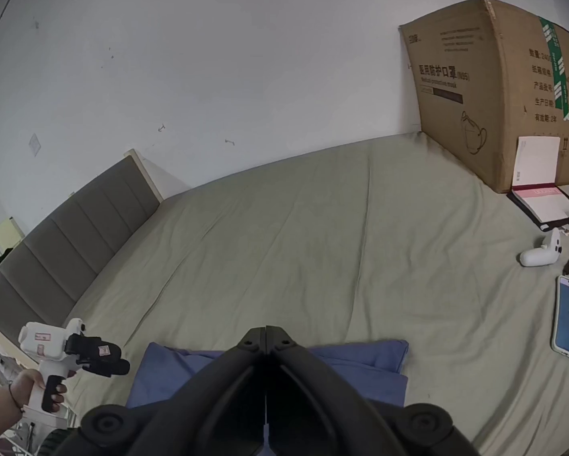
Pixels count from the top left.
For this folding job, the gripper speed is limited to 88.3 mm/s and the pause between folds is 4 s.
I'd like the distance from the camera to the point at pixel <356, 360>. Its depth is about 27.5 cm.
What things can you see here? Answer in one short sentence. I can see a folded blue cloth, a cardboard box, an open notebook, a white controller-like object, part of a phone or tablet, a padded grey headboard, and a hand holding a white and black device.
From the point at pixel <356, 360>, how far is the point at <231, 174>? About 106.3 cm apart.
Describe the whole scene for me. A black gripper is at the bottom of the view, in front of a folded blue cloth lying on a wide greenish-grey sheet. A cardboard box and a few small items sit on the right, while a hand on the left holds a white and black device. A pale wall with some marks on it is behind the bed.
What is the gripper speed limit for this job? 88.3 mm/s
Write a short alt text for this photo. A black gripper hovers over folded blue fabric on a bed covered with a greenish-grey sheet.
